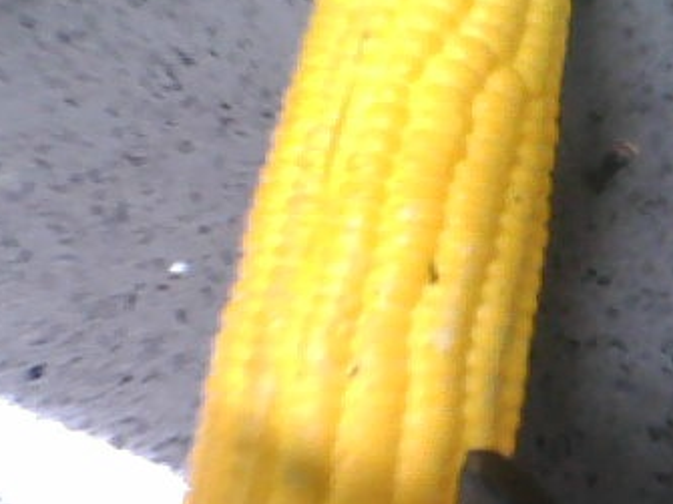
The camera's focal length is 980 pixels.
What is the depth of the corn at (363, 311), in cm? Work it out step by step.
Physical span ~ 4.9 cm
Endpoints: (233, 288), (529, 342)
Span in pixels = sqrt((529 - 233)**2 + (342 - 288)**2) = 301 px
Depth = focal length * physical span / span in pixels = 980 * 4.9 / 301 = 16.0 cm
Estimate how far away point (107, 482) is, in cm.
20.3
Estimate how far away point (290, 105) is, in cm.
17.1
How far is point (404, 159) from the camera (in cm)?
15.6
